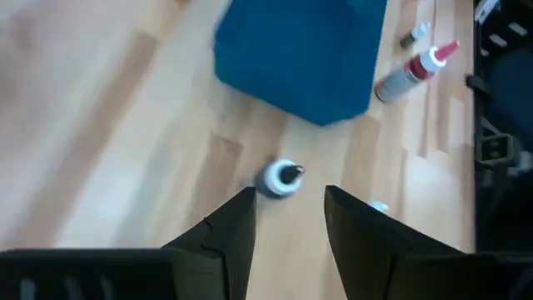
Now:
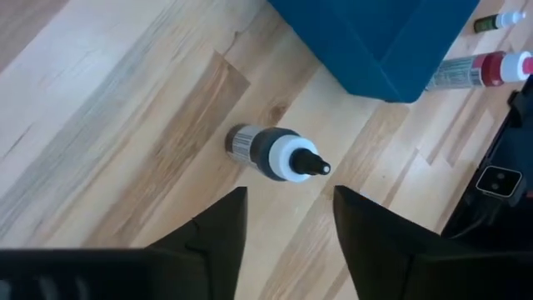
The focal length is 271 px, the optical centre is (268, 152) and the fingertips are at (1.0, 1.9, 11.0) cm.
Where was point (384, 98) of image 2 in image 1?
[345, 118]
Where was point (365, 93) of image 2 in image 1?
[331, 120]
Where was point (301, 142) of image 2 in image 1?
[285, 163]
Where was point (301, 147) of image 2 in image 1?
[286, 167]
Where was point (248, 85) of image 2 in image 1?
[242, 147]
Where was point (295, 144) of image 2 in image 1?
[281, 166]
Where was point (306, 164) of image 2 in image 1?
[292, 175]
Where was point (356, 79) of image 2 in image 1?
[319, 113]
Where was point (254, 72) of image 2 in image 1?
[243, 136]
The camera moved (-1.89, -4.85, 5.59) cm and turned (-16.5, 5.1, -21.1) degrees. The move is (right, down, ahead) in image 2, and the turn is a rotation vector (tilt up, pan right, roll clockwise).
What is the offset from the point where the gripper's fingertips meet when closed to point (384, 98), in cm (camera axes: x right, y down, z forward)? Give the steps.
Same point in image 1: (345, 118)
Lens distortion: small
Without the rotation = (345, 118) rotated by (16.5, -5.1, 21.1) degrees = (346, 65)
Shift in x = 346 - 384 = -38 px
Pixels from centre = 346 - 268 = 78 px
Depth = (focal length × move right - pixels from centre × move ahead) / shift = (271 × (-1.89) - 78 × 5.59) / (-38) = (-512.19 - 436.02) / (-38) = -948.21 / (-38) = 25.0 cm
Right of the camera = (x - centre x) × depth / focal length = (384 - 268) × 25.0 / 271 = 10.7 cm
Down from the camera = (y - centre y) × depth / focal length = (98 - 152) × 25.0 / 271 = -5.0 cm
Offset = (right, down, depth) - fingertips = (10.7, -5.0, 25.0) - (1.0, 1.9, 11.0) = (9.7, -6.9, 14.0) cm
Between the fingers? no
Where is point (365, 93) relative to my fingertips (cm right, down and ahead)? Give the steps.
Same point in image 1: (331, 120)
Lens distortion: small
Without the rotation = (331, 120) rotated by (16.5, -5.1, 21.1) degrees = (332, 62)
Shift in x = 332 - 365 = -33 px
Pixels from centre = 332 - 268 = 64 px
Depth = (focal length × move right - pixels from centre × move ahead) / shift = (271 × (-1.89) - 64 × 5.59) / (-33) = (-512.19 - 357.76) / (-33) = -869.95 / (-33) = 26.4 cm
Right of the camera = (x - centre x) × depth / focal length = (365 - 268) × 26.4 / 271 = 9.4 cm
Down from the camera = (y - centre y) × depth / focal length = (93 - 152) × 26.4 / 271 = -5.7 cm
Offset = (right, down, depth) - fingertips = (9.4, -5.7, 26.4) - (1.0, 1.9, 11.0) = (8.4, -7.6, 15.4) cm
Between the fingers? no
